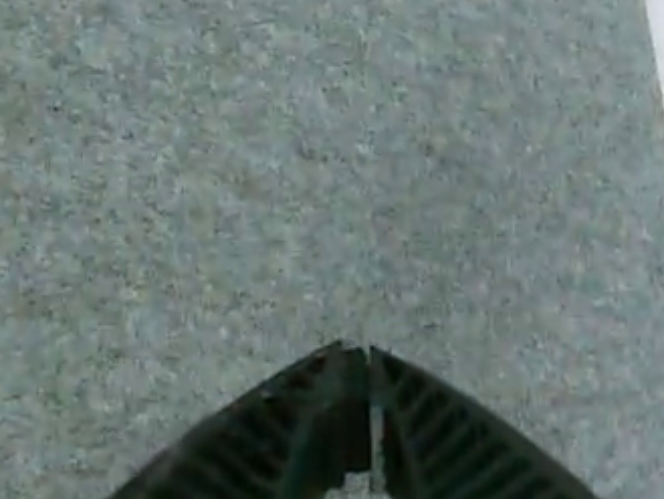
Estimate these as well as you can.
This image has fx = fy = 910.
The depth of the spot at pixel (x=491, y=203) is 393 mm.
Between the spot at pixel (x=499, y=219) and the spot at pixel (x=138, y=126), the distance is 154 mm.
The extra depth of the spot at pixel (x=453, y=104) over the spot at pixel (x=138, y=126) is 57 mm.
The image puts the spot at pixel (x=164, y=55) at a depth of 351 mm.
